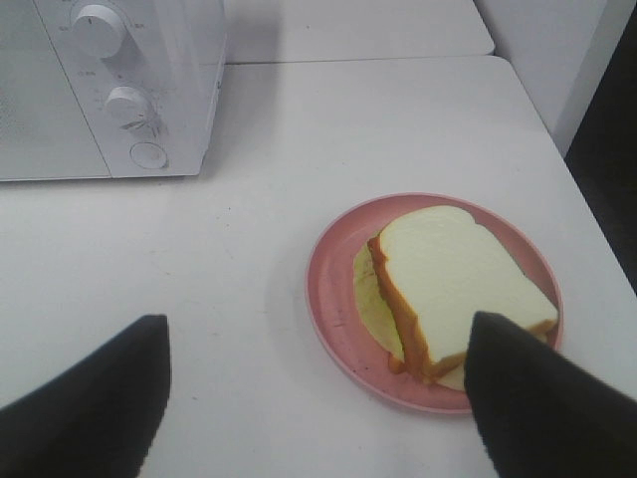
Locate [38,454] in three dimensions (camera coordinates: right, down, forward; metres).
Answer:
(-0.036, 0.030, 0.065)

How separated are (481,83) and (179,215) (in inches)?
16.84

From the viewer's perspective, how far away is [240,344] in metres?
0.42

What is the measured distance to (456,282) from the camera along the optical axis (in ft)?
1.28

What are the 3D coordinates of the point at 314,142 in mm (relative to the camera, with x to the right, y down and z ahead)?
(-5, -92, 589)

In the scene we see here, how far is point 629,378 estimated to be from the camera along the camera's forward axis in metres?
0.39

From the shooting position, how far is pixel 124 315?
437mm

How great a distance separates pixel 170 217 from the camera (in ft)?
1.68

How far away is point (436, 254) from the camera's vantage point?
407 mm

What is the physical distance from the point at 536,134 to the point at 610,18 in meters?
0.14

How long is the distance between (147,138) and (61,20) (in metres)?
0.12

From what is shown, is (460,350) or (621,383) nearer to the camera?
(460,350)

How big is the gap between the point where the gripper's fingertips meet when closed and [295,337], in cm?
30.7

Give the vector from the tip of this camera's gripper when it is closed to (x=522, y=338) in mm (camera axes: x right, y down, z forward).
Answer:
(41, -7, -18)

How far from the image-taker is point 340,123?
611mm

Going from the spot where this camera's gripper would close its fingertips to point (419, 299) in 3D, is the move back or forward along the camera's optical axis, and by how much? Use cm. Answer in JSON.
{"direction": "forward", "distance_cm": 25.8}

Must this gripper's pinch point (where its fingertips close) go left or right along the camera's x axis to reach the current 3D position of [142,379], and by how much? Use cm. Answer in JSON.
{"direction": "left", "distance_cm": 3.6}

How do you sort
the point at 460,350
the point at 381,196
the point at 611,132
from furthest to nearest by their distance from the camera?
the point at 611,132 > the point at 381,196 > the point at 460,350

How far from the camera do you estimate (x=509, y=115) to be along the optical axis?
0.62 m

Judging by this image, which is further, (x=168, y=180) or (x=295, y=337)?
(x=168, y=180)

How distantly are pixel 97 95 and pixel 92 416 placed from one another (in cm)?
43.1

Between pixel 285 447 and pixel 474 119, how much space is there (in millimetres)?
437

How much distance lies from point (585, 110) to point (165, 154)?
1.520ft

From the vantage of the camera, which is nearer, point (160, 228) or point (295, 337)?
point (295, 337)

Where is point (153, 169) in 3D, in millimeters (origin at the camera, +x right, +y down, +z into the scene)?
(-172, -53, 522)

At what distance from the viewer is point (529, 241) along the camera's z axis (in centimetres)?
44.0

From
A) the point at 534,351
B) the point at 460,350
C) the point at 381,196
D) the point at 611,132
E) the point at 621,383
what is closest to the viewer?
the point at 534,351
